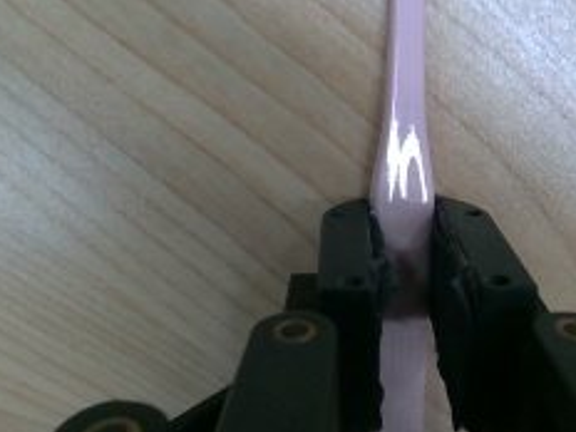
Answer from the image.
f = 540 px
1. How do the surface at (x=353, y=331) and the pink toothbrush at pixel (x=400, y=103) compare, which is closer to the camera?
the surface at (x=353, y=331)
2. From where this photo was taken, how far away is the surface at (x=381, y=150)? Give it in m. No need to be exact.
~0.09 meters
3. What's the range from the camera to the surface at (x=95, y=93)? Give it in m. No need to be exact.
~0.11 meters
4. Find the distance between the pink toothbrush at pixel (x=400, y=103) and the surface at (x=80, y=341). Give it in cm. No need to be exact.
~9 centimeters
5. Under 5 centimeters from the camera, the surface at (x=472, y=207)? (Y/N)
N
